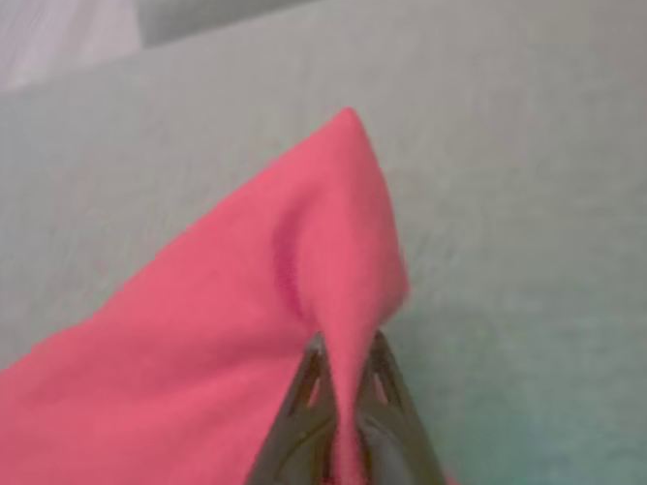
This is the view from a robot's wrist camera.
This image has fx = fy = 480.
- How much farther away does pixel [505, 316] sit than pixel [606, 446]? [meters]
- Around 0.028m.
- How do pixel [629, 352] and pixel [561, 207] compare, which is closer to the camera?
- Pixel [629, 352].
- If I'm looking through this camera, how far away is the grey fabric sofa cushion located at [641, 306]? [meters]
- Around 0.141m.
- Quick one: depth of pixel [459, 432]? [meters]
- Around 0.138m.
- Work out how far pixel [575, 322] is from the camera's viewpoint. [meters]
- Around 0.145m.
